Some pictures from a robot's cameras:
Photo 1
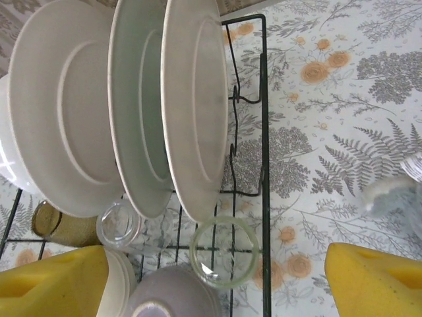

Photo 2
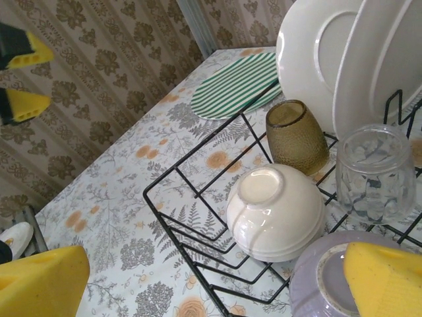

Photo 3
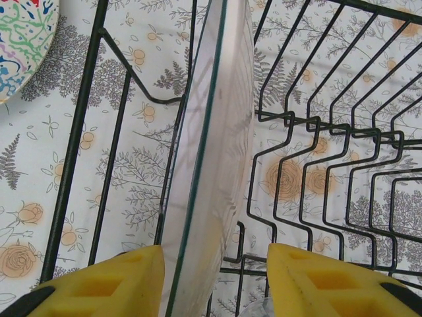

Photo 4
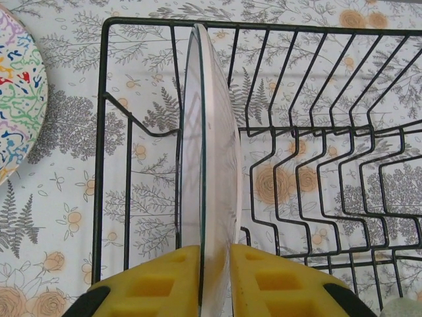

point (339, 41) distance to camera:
35.0 cm
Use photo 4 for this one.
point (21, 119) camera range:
25.8 cm
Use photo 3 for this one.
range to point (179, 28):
27.0 cm
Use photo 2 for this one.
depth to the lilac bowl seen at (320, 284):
18.3 cm
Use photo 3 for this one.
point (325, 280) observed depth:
7.2 cm
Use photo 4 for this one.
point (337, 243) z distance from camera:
28.9 cm
